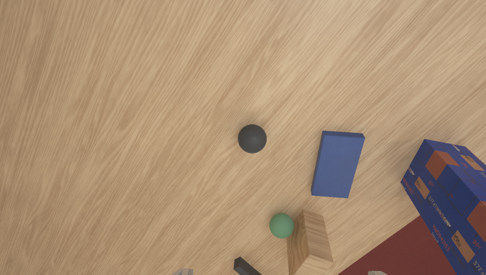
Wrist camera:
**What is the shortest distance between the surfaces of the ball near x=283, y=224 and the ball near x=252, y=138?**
129 millimetres.

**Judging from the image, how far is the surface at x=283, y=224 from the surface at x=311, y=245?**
56 millimetres.

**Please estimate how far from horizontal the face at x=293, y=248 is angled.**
90 degrees.

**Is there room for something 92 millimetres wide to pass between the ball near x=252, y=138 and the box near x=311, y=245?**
Yes.

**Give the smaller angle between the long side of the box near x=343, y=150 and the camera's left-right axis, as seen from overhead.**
88 degrees.

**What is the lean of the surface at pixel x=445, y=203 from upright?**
0 degrees.

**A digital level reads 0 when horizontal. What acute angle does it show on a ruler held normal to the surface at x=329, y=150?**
90 degrees.

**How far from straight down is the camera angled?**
30 degrees.

